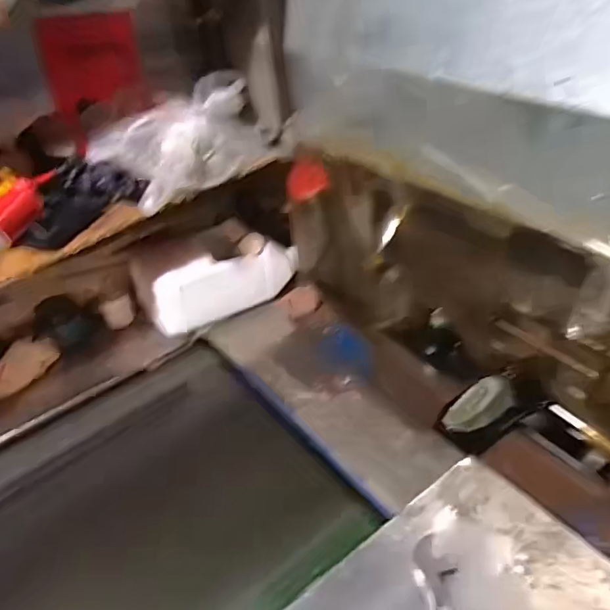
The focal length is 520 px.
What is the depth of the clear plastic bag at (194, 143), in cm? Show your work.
Edges: (86, 160), (246, 80)
True size ~ 26.9 cm
Size in pixels = sqrt((246 - 86)**2 + (160 - 80)**2) = 179 px
Depth = focal length * true size / size in pixels = 520 * 26.9 / 179 = 78.1 cm
